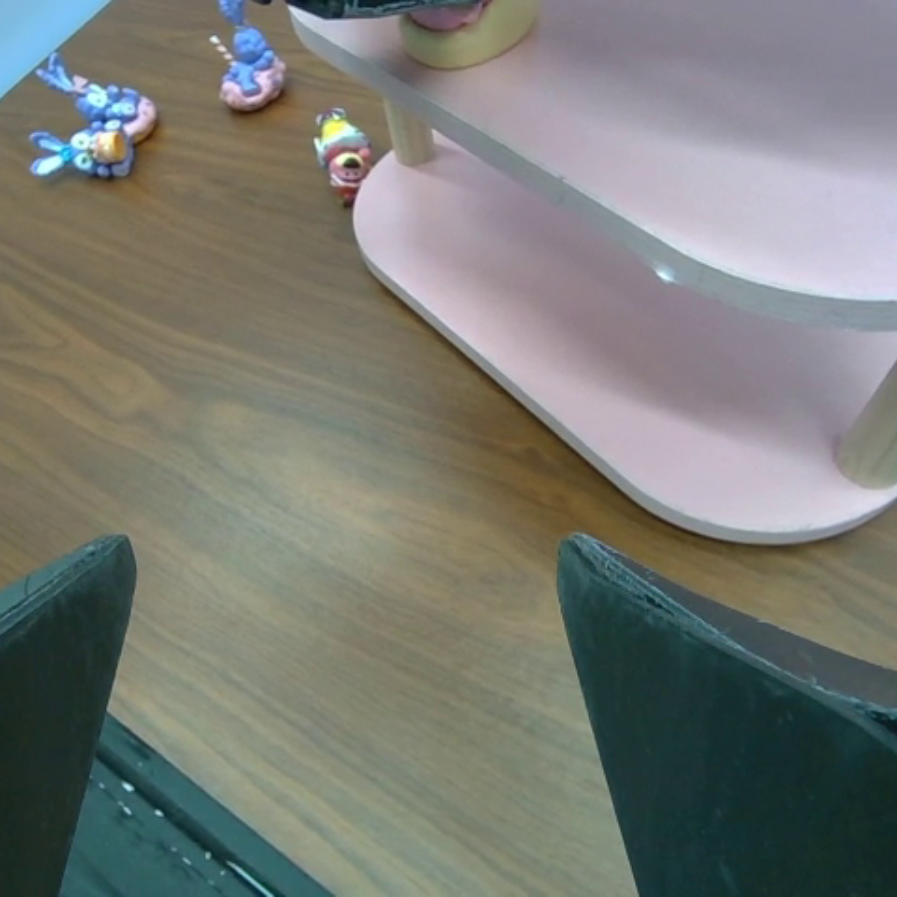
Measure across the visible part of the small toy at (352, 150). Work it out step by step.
Real size ≈ 4.1 cm
Opposite edges: (321, 167), (369, 141)
Size in the image = √((369 - 321)² + (167 - 141)²) = 55 px
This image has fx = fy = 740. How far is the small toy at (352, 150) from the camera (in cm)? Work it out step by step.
Distance = focal length · real size / size in the image = 740 · 4.1 / 55 = 55.2 cm
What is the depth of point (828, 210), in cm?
23.6
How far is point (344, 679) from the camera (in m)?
0.390
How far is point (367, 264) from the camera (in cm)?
51.6
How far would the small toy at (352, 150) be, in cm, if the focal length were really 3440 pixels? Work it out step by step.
Distance = focal length · real size / size in the image = 3440 · 4.1 / 55 = 256.4 cm
